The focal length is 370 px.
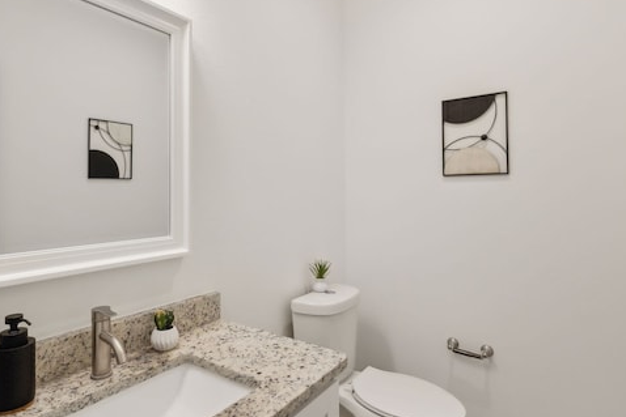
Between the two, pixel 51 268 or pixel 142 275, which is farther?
pixel 142 275

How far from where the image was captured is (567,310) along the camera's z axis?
1557 millimetres

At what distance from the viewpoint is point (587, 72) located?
1484mm

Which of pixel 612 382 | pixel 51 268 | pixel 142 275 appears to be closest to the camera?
pixel 51 268

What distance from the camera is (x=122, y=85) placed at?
1022mm

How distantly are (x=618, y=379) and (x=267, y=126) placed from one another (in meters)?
1.69

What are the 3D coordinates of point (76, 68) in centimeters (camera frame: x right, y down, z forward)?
(-62, -37, 92)

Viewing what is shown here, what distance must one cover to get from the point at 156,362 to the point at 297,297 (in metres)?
0.81

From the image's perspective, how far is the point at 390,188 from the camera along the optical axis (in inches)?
77.1

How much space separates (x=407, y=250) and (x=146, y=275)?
129 centimetres

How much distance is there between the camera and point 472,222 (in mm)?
1746

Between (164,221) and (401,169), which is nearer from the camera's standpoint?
(164,221)

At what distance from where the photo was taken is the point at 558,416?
1.59 m

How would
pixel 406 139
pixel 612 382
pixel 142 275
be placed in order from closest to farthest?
pixel 142 275, pixel 612 382, pixel 406 139

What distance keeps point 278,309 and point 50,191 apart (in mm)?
1003

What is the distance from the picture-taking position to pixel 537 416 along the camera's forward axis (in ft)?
5.34

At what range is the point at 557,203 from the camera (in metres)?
1.56

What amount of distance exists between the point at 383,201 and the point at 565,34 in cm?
105

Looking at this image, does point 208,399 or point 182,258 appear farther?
point 182,258

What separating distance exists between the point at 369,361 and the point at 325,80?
155 centimetres

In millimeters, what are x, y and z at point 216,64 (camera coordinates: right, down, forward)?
(-348, -520, 1290)

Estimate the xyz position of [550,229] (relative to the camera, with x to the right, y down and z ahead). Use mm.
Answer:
(988, 85, 1577)

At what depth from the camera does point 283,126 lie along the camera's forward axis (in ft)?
5.34
